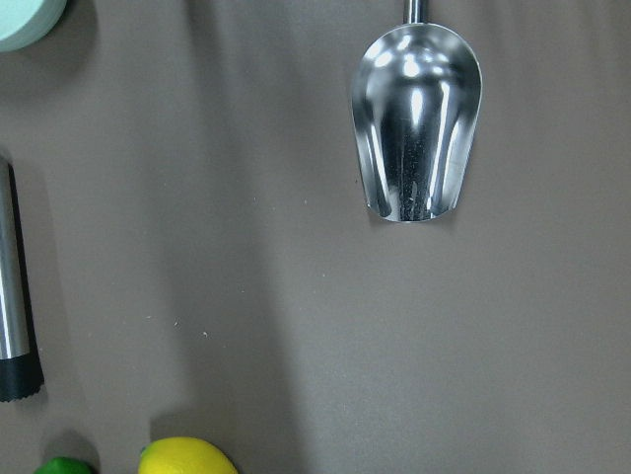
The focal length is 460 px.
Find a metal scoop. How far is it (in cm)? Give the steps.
Pixel: (417, 81)
Opposite edges: (390, 219), (430, 24)
Size in the image = sqrt((430 - 390)^2 + (219 - 24)^2) = 199 px
Real size: about 14.6 cm
Distance = focal length * real size / size in the image = 460 * 14.6 / 199 = 33.7 cm
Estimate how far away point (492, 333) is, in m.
0.377
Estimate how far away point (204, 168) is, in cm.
38.5
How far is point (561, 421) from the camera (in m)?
0.376
